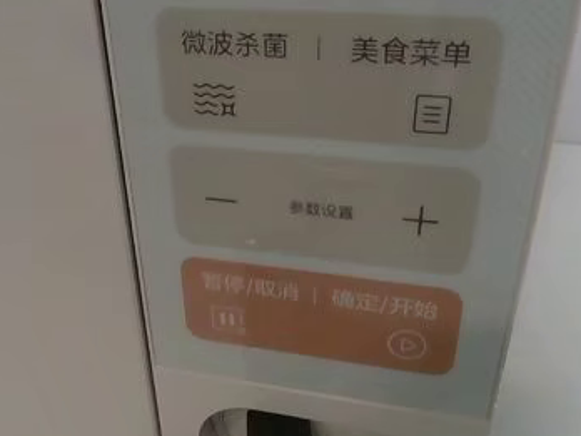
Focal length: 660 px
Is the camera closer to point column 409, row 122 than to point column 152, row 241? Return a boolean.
true

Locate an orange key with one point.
column 324, row 316

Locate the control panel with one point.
column 321, row 127

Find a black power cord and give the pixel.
not in the image

